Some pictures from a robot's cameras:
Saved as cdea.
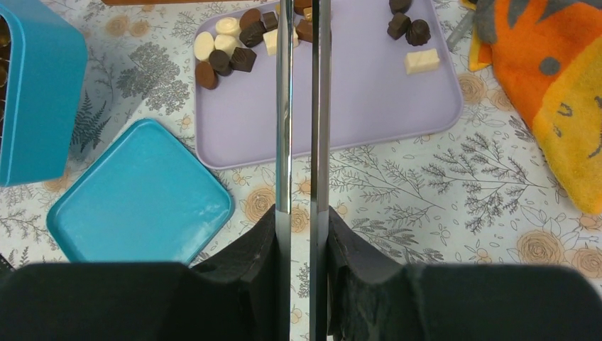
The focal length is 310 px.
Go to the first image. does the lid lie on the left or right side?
left
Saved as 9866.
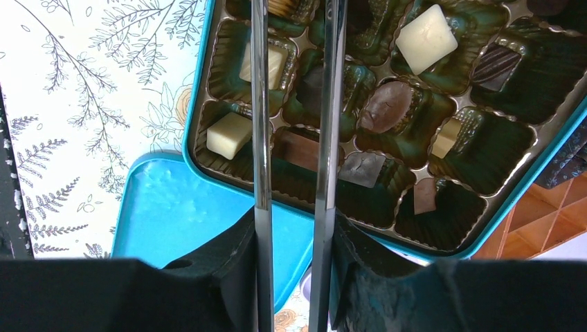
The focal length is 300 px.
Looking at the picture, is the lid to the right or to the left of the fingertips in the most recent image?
left
